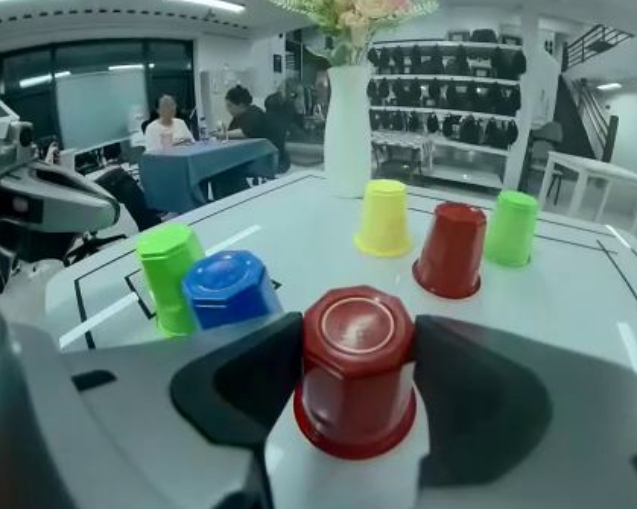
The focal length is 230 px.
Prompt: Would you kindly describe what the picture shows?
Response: The picture shows a gripper at a white table holding several colourful upside-down cups and a vase of flowers, with two people seated at a cloth-covered table in the background.

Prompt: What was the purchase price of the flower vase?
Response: The photo does not reveal its price.

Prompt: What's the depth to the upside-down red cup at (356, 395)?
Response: 8.8 cm.

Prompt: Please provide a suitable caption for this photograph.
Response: A robotic gripper is positioned around an upturned cup on a white table.

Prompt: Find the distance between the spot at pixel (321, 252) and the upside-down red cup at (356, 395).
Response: 20.2 cm.

